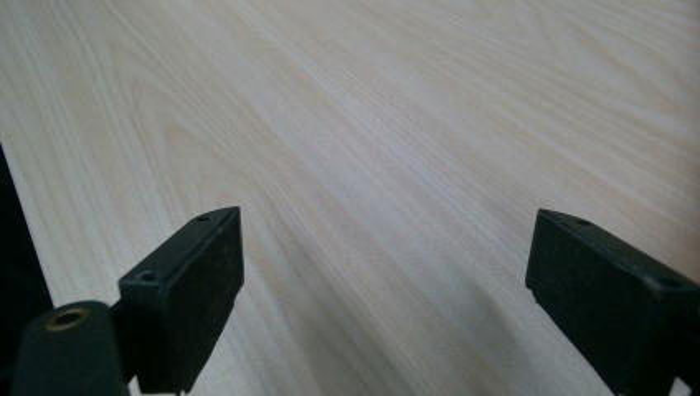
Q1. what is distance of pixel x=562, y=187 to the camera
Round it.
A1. Roughly 5 in from the viewpoint.

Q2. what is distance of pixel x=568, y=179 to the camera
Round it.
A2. Roughly 5 in from the viewpoint.

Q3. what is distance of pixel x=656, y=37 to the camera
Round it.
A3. Roughly 7 in from the viewpoint.

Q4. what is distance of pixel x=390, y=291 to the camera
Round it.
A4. Roughly 5 in from the viewpoint.

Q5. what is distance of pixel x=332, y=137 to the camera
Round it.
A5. Roughly 6 in from the viewpoint.

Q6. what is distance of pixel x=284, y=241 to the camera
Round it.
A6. Roughly 5 in from the viewpoint.

